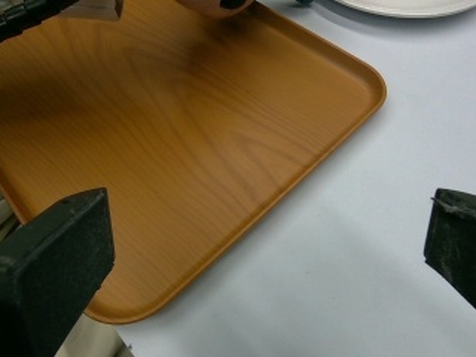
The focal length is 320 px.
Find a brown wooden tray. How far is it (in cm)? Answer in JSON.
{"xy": [182, 109], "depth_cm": 25.6}
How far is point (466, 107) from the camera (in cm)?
25.6
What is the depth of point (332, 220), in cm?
20.8
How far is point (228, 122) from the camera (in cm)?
24.8
